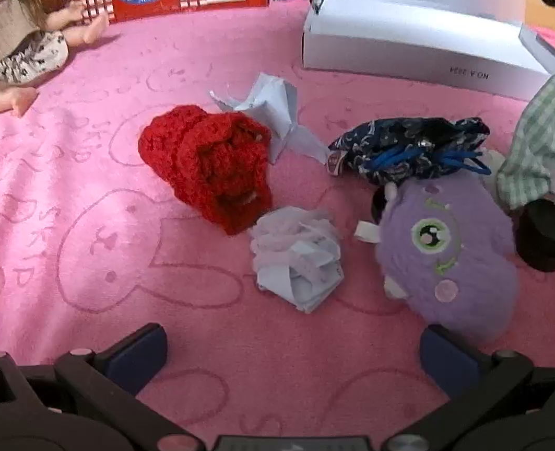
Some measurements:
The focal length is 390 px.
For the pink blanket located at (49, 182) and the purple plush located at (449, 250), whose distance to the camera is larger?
The pink blanket
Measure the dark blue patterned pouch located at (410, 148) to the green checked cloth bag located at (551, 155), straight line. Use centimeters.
Roughly 8.7cm
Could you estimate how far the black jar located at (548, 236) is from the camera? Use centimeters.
Roughly 15.9cm
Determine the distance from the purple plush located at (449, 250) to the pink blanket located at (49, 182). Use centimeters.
Roughly 23.8cm
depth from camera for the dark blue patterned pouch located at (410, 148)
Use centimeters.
Roughly 14.8cm
